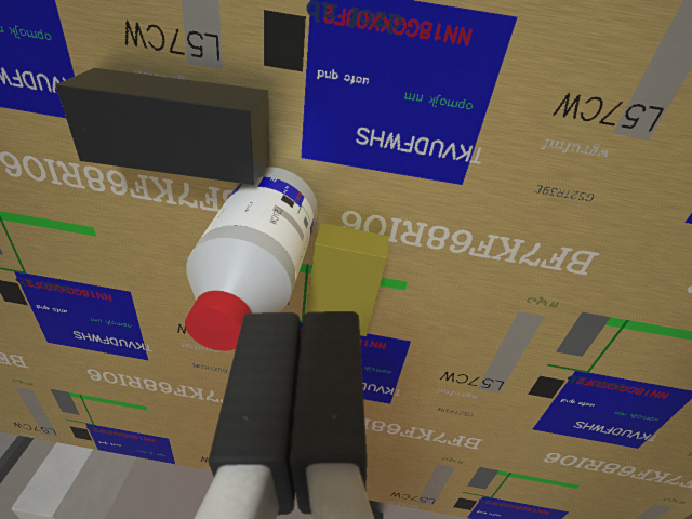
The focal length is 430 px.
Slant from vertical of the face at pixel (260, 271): 35 deg
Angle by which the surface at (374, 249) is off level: 89 deg
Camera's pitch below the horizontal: 52 deg
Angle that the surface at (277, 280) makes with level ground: 55 deg
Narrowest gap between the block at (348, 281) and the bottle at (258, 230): 4mm
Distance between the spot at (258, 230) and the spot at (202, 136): 63mm
